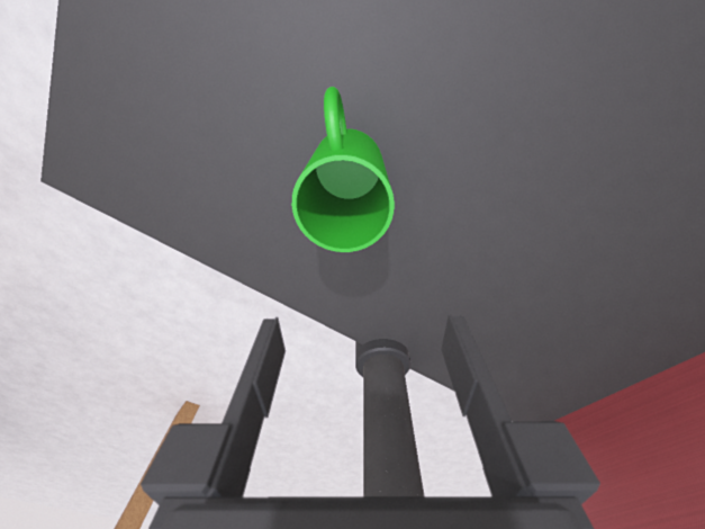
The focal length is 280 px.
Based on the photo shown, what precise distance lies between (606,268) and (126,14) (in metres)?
0.57

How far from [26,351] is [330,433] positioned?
171.5 centimetres

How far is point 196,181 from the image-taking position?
308mm

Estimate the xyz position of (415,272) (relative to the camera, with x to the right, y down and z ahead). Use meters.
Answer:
(0.084, 0.011, 0.369)

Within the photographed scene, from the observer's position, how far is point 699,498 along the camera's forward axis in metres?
0.38

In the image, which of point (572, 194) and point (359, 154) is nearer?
point (359, 154)

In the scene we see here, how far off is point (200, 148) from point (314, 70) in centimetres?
13.8

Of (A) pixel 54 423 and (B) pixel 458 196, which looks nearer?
(B) pixel 458 196

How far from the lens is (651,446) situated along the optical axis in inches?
17.25

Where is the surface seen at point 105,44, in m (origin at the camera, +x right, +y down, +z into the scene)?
(-0.212, -0.189, 0.244)

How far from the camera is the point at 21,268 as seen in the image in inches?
45.61

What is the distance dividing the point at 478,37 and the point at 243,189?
26.3 cm

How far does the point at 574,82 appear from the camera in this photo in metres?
0.25

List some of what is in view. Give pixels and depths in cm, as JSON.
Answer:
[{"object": "mug", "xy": [343, 187], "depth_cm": 30.3}]

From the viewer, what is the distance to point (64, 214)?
101.9cm

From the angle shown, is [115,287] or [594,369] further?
[115,287]

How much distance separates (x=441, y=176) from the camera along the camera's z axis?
29.8cm

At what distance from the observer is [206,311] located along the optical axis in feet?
4.16
